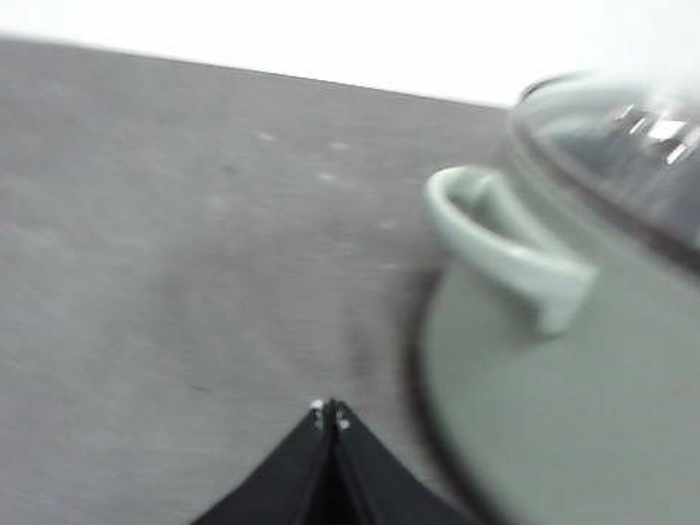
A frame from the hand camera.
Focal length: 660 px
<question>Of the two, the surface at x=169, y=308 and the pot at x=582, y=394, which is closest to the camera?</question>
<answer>the pot at x=582, y=394</answer>
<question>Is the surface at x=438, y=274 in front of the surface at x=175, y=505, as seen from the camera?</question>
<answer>no</answer>
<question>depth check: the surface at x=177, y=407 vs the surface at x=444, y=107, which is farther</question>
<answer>the surface at x=444, y=107</answer>
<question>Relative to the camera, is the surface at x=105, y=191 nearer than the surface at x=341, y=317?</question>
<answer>no</answer>
